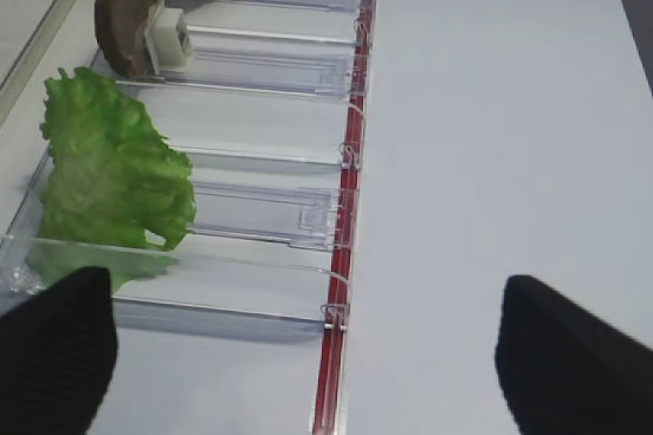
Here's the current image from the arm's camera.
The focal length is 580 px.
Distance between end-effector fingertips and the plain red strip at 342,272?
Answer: Around 214 millimeters.
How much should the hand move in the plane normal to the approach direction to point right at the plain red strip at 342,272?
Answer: Right: 17 millimeters, down: 104 millimeters.
